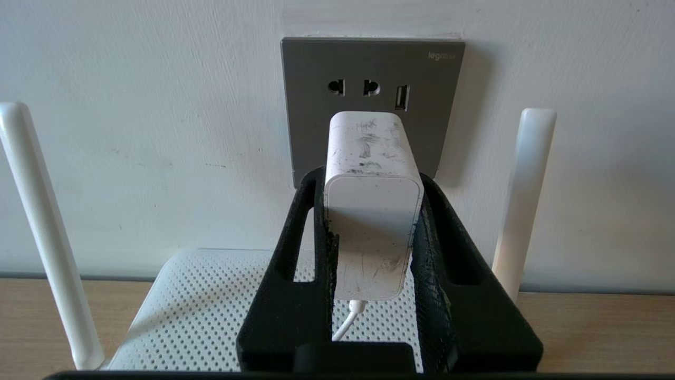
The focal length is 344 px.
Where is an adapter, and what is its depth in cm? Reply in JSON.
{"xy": [369, 210], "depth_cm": 10.2}
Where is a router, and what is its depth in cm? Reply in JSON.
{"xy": [210, 300], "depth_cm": 24.0}
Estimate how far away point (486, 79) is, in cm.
18.8
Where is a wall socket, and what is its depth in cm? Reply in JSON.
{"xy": [316, 127], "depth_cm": 19.7}
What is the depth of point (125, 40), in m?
0.182
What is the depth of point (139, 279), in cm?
30.0
